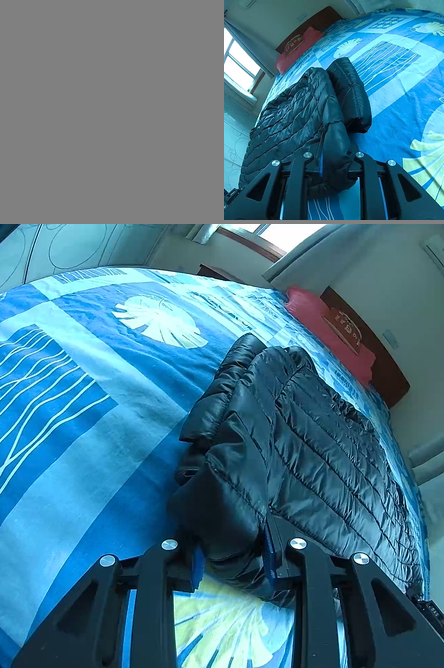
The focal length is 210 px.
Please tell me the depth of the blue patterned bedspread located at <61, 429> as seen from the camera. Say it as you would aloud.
Four inches.
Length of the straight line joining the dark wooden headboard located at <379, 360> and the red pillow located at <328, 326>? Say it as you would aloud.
Twenty-seven inches.
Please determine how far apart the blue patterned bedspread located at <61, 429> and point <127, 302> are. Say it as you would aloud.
Eight inches.
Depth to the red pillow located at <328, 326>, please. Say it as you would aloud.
Forty-one inches.
